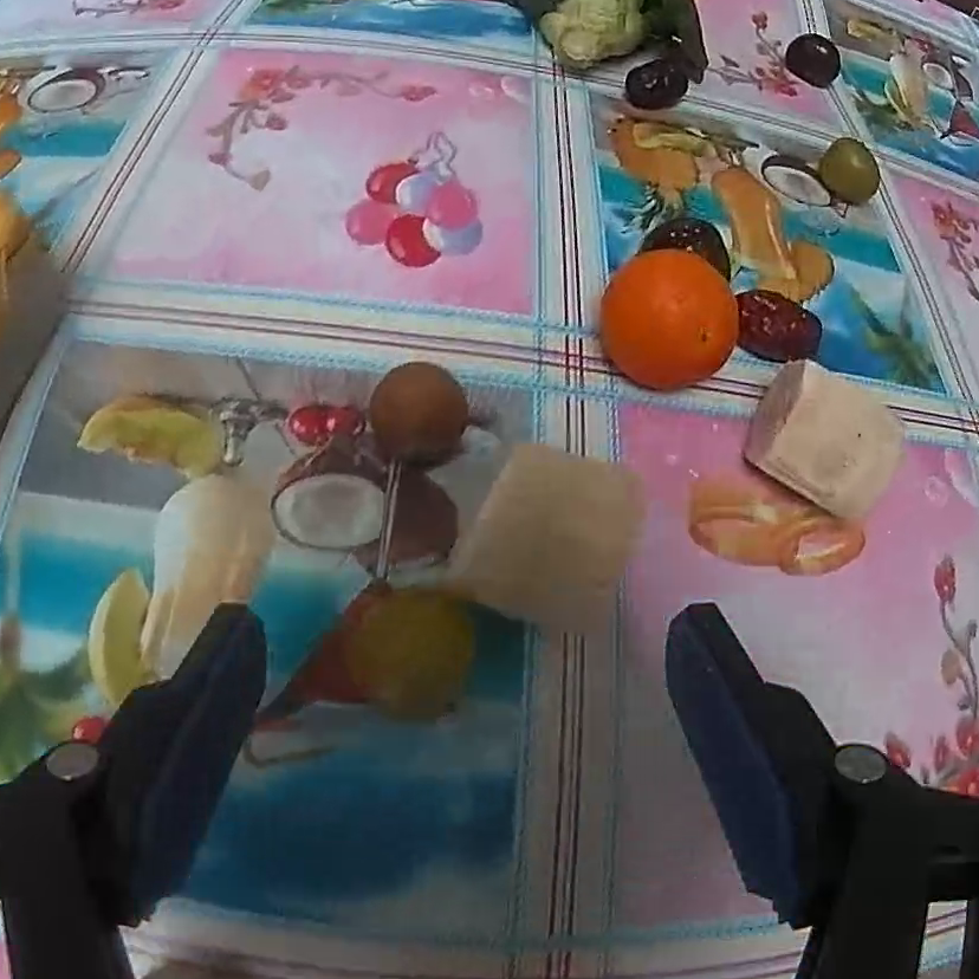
The distance from the camera to the small dark brown fruit at x=417, y=403 is 15 cm.
Side to side, the width of the small dark brown fruit at x=417, y=403 is about 2 cm.
